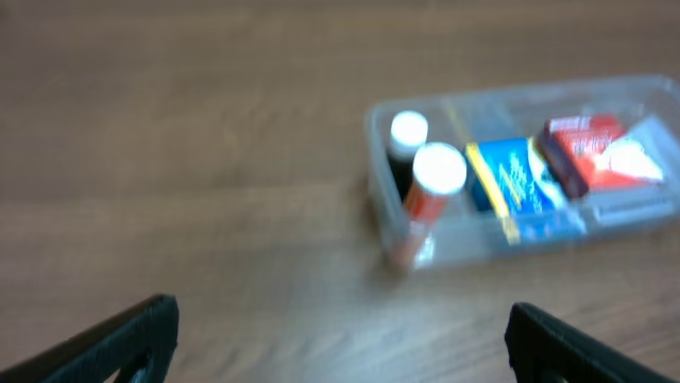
The forward offset of the white cap @ (409, 122) from the gripper's fingertips along the gripper's pointing direction is 19.8 centimeters.
The sideways correction needed to align the end effector with the red caplet box @ (598, 160) is 23.7 centimeters to the right.
In the photo, the container @ (499, 113) is found to the right of the gripper.
The end effector points straight at the white cap @ (409, 122) after shifting 5.4 centimeters to the right and 0.2 centimeters up.
For the fingertips to be even with the red caplet box @ (598, 160), the arm must advance 22.6 centimeters.
